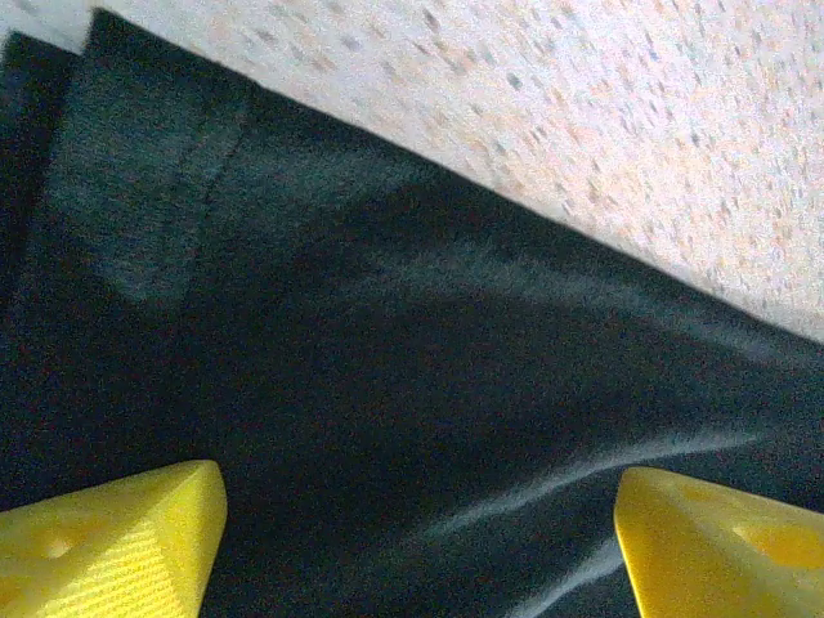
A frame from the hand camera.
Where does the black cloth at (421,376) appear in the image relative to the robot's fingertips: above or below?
The black cloth at (421,376) appears above the robot's fingertips in the image.

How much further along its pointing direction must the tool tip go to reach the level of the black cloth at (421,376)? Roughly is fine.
The black cloth at (421,376): 0.03m.

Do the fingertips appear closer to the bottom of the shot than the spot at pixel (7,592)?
No.

